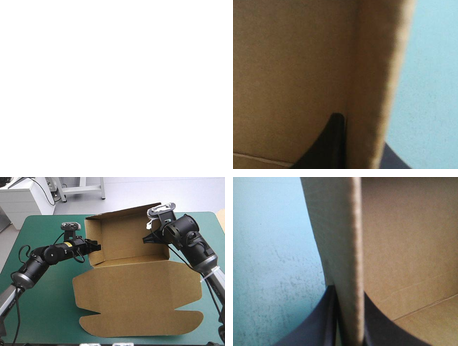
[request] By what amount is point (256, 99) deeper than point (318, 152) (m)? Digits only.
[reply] 0.097
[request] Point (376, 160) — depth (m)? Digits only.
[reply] 0.079
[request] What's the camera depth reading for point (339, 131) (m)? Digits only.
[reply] 0.099
